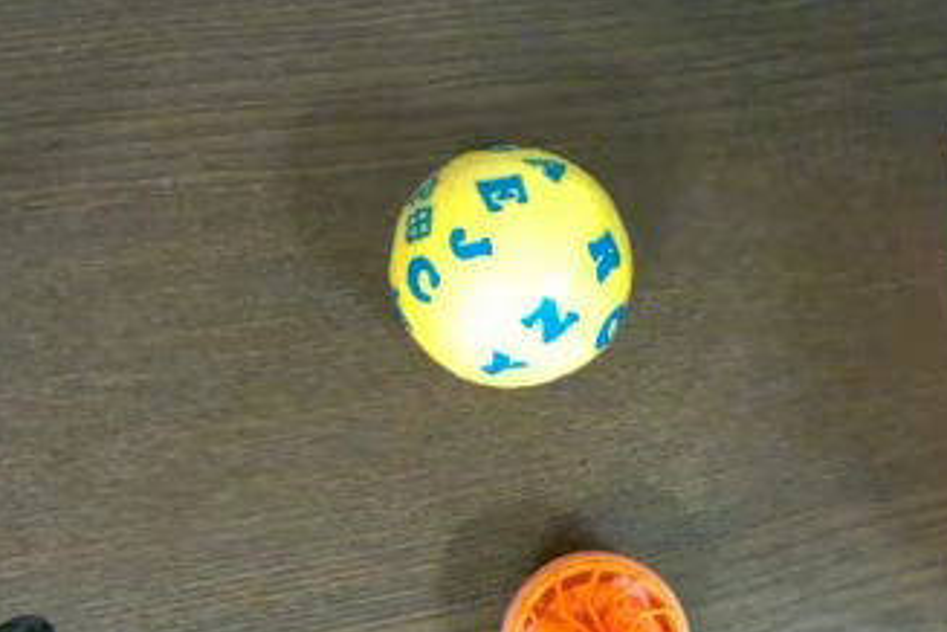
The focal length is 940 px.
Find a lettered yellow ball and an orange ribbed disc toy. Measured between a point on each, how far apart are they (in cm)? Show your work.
Lettered yellow ball: at (511, 271), depth ≈ 23.2 cm
Orange ribbed disc toy: at (595, 630), depth ≈ 25.2 cm
Gap across the image ≈ 9.7 cm
Depth gap = 25.2 − 23.2 = 2.0 cm
Total distance = √(gap across the image² + depth gap²) = √(9.7² + 2.0²) = 9.9 cm
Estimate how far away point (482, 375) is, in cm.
24.9
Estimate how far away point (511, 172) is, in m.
0.24
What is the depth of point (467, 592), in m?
0.28
